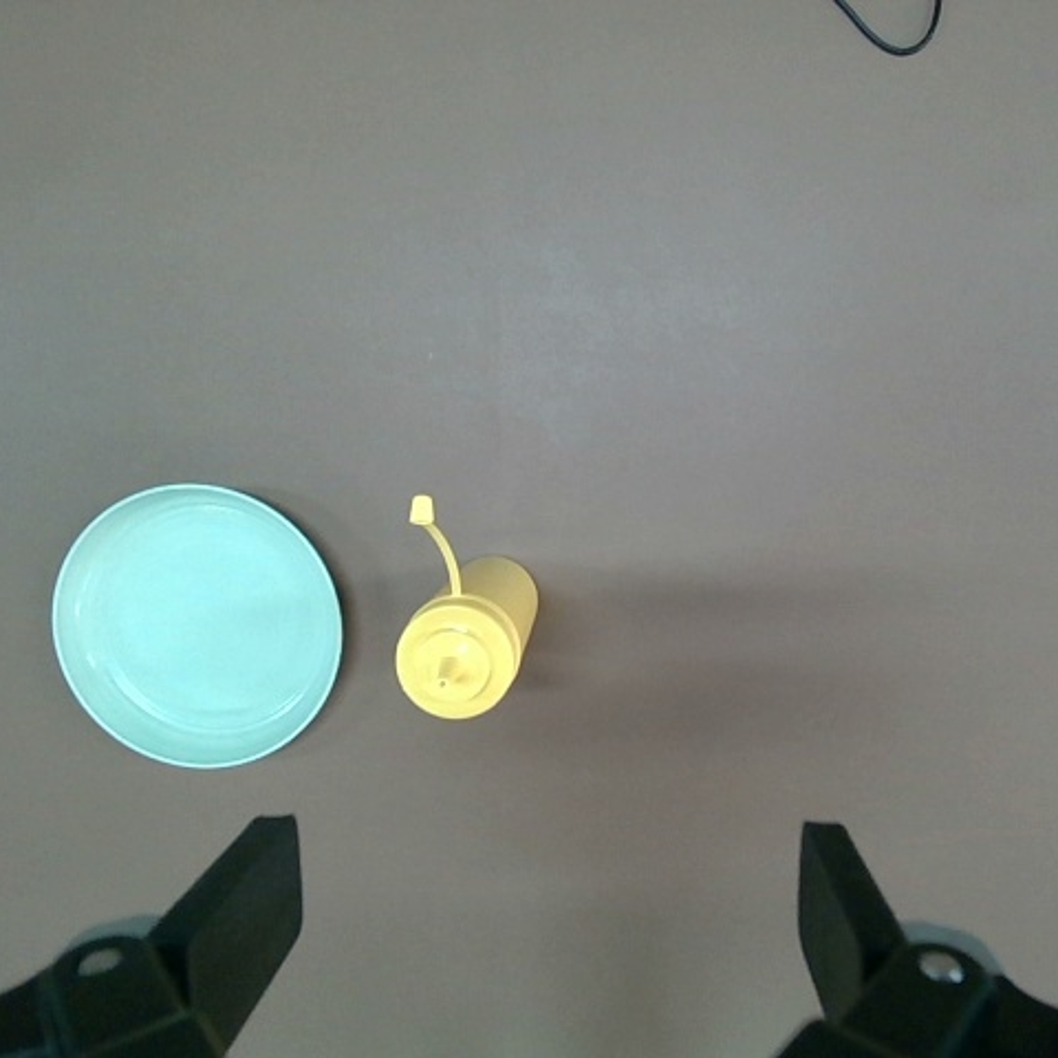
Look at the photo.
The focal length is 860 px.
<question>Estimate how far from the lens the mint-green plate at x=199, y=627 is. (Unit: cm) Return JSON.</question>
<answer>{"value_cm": 59.5}</answer>
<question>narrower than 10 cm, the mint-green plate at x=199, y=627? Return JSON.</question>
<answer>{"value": false}</answer>
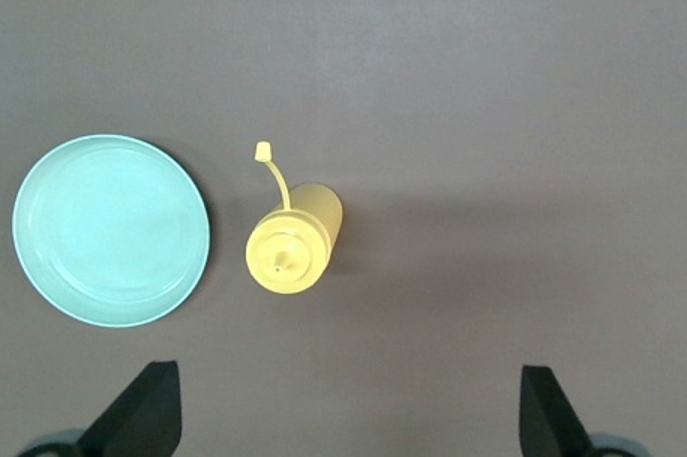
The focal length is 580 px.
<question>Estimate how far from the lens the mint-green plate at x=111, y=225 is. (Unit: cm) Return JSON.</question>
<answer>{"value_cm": 59.4}</answer>
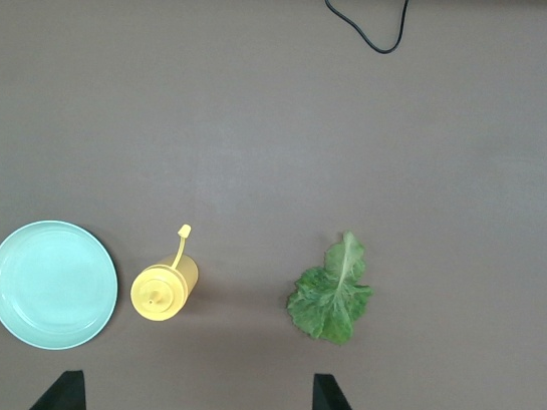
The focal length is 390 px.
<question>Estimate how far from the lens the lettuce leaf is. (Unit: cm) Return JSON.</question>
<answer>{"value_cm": 58.8}</answer>
